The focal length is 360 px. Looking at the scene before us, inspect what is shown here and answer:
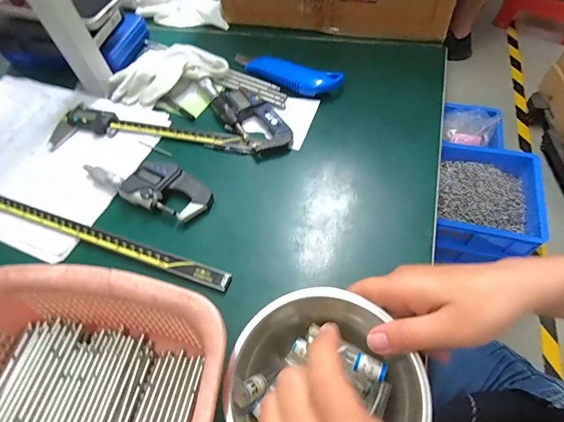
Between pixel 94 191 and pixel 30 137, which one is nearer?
pixel 94 191

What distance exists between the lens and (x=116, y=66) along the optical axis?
0.495 metres

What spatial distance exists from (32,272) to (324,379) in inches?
9.17

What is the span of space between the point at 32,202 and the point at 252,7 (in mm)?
392

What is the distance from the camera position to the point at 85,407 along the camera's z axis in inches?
10.65

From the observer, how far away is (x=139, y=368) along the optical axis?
28.7 centimetres

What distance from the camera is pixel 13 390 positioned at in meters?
0.272

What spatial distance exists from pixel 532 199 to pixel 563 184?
27.1 cm

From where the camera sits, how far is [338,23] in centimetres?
51.3

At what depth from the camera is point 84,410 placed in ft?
0.884

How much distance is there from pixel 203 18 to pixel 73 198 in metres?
0.351

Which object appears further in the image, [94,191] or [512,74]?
[512,74]

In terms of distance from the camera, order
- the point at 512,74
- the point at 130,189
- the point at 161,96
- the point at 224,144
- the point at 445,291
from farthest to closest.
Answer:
the point at 512,74
the point at 161,96
the point at 224,144
the point at 130,189
the point at 445,291

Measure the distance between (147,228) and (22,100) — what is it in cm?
30.2

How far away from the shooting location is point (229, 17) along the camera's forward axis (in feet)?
1.787

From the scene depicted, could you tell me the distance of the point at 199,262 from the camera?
0.340m

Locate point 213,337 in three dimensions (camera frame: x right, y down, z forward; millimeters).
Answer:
(-45, 83, 233)

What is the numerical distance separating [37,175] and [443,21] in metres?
0.538

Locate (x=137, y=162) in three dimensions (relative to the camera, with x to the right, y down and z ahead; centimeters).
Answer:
(-17.0, -5.7, 42.0)

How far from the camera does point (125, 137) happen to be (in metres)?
0.438

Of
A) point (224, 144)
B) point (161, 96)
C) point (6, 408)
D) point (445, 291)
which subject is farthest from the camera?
point (161, 96)

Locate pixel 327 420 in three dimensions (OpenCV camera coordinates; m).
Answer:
(0.022, 0.103, 0.174)

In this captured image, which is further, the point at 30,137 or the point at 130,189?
the point at 30,137
